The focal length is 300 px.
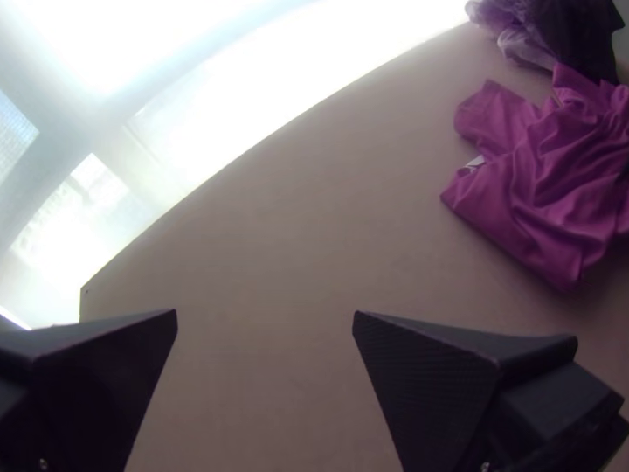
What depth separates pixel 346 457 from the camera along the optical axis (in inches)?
6.96

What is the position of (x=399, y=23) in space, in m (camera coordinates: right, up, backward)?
(0.228, 0.504, -0.574)

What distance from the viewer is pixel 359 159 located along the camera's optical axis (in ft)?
1.166

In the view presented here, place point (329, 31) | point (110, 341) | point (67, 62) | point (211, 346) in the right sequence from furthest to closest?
point (329, 31), point (67, 62), point (211, 346), point (110, 341)

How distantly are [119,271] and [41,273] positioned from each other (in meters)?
0.333

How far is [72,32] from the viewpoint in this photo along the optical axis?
292 millimetres

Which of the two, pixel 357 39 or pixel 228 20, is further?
pixel 357 39

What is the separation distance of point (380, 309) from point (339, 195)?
0.142m

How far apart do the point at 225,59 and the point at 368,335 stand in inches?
21.46

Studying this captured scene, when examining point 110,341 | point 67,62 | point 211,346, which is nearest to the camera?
point 110,341

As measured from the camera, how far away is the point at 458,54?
1.413 feet

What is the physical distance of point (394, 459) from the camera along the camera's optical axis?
0.542 feet

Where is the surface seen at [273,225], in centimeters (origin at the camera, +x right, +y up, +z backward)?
(-4.6, 1.2, -34.2)

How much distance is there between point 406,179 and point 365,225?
2.86 inches

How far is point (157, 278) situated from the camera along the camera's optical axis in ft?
1.180

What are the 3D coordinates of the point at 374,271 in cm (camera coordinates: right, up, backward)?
(5.4, -3.1, -26.4)

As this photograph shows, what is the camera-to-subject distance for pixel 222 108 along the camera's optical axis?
0.523 metres

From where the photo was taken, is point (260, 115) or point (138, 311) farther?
point (260, 115)

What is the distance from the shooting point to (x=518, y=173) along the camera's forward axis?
22.5 centimetres

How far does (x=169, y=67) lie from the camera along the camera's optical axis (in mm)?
428

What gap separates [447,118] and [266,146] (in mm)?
267

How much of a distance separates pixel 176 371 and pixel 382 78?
1.698 ft

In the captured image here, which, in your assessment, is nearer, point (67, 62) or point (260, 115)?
point (67, 62)
